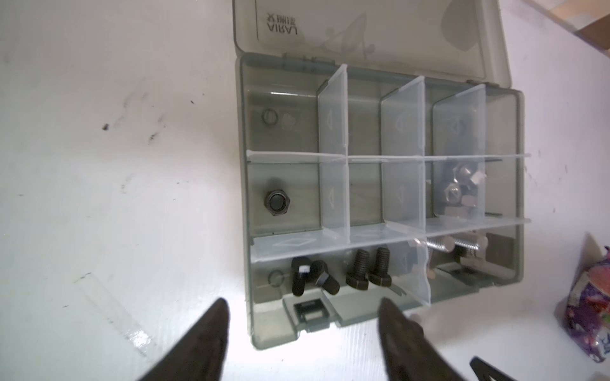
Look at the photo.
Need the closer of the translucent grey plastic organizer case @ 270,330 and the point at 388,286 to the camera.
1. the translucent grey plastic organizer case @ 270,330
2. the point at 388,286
1
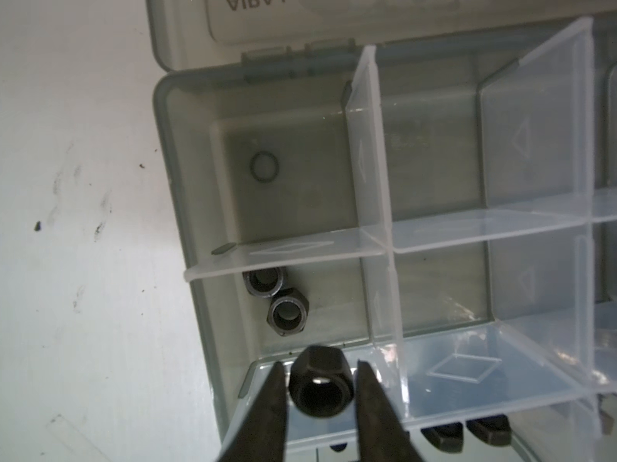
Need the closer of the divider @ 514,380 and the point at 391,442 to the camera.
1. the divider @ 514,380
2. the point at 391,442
2
